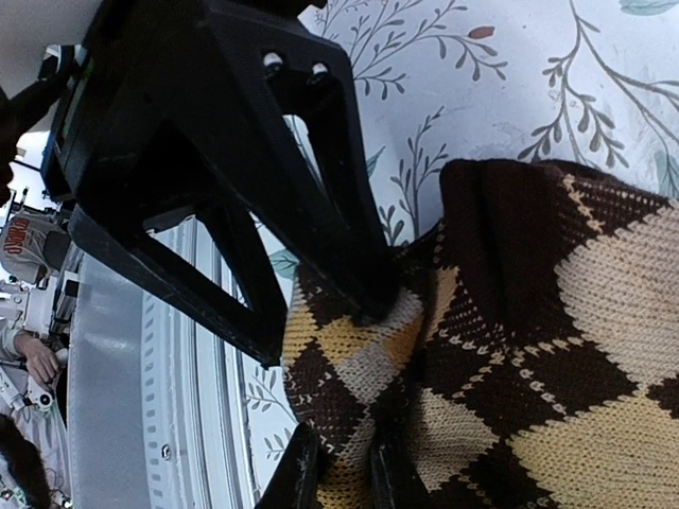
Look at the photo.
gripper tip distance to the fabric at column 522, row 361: 0.05 metres
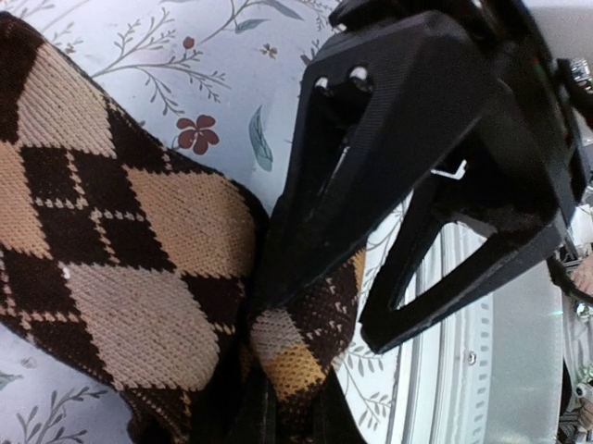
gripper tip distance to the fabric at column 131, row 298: 0.06 metres
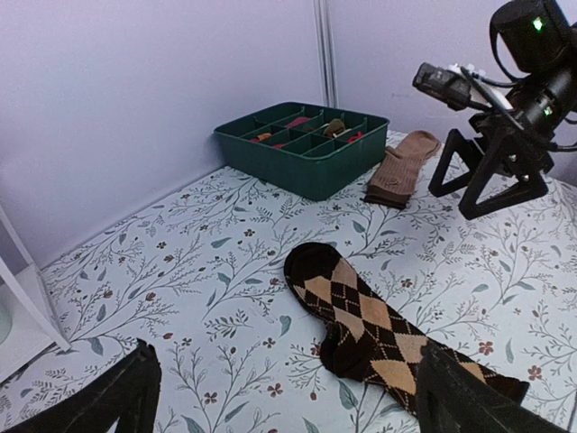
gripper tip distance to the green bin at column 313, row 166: 0.39 metres
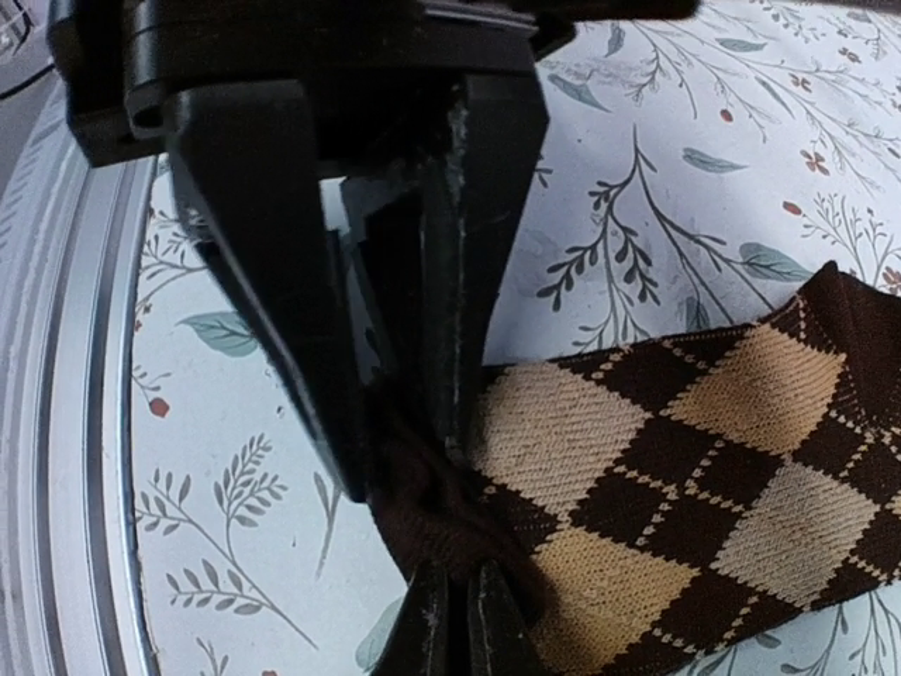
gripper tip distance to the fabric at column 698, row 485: 0.06 metres
